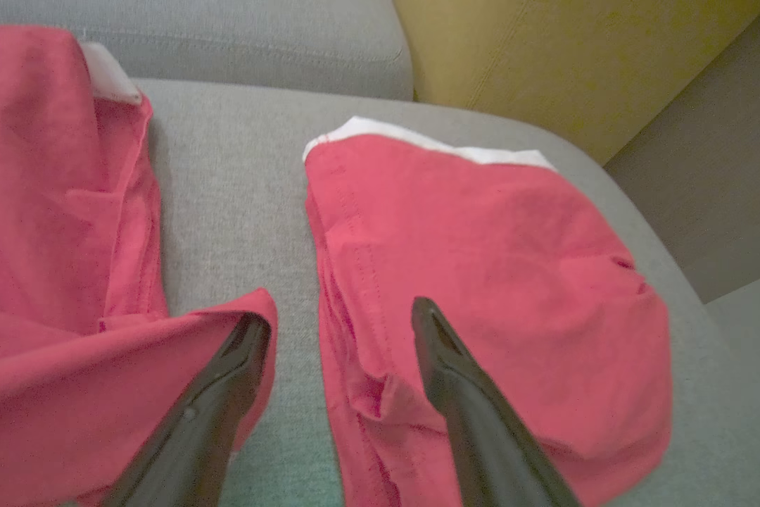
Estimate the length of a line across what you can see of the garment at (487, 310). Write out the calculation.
True span: about 15.9 cm
Edge pixels: (320, 316), (664, 305)
Span in pixels = sqrt((664 - 320)^2 + (316 - 305)^2) = 344 px
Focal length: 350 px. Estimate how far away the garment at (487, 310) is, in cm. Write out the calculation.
Depth = focal length * true span / span in pixels = 350 * 15.9 / 344 = 16.2 cm
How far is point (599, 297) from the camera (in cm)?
15.5
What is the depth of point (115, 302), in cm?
12.9
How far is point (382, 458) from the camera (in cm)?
12.3
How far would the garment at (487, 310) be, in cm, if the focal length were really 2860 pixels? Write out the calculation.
Depth = focal length * true span / span in pixels = 2860 * 15.9 / 344 = 132.2 cm
